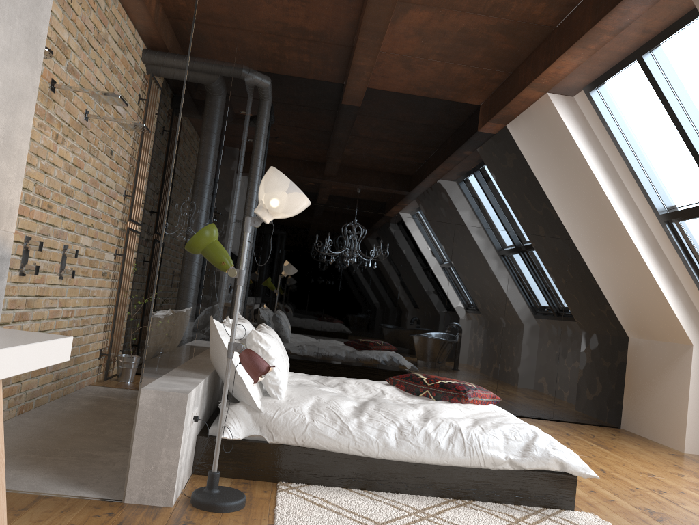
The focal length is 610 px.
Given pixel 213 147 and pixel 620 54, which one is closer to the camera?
pixel 213 147

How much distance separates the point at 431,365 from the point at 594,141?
9.16ft

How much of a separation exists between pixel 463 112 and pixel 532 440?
4295 mm

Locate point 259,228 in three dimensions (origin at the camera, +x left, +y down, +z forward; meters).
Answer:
(0.96, -0.36, 6.45)

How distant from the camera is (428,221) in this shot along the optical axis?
6.63m

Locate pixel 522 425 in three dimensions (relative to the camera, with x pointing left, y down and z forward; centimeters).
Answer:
(-100, 94, 351)

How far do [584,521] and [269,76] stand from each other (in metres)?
5.23

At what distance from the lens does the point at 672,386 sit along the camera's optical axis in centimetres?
590

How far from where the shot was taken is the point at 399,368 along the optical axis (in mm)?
6508

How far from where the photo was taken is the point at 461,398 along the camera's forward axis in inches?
162

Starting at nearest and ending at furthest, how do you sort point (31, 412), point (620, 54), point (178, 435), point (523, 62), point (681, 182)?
point (178, 435), point (31, 412), point (620, 54), point (681, 182), point (523, 62)

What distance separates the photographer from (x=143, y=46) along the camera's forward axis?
5.60 meters

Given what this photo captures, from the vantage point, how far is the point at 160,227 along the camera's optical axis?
20.9 feet

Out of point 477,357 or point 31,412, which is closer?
point 31,412

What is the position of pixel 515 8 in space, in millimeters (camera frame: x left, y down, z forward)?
(-1266, -1931, 4610)

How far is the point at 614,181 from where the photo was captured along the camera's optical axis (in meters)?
5.70

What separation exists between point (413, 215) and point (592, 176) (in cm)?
186

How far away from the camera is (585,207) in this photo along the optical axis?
615 centimetres

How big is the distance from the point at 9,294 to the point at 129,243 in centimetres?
213

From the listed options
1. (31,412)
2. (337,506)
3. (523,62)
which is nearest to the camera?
(337,506)

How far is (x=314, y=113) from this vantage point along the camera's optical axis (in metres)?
6.58

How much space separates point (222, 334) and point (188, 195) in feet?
2.50
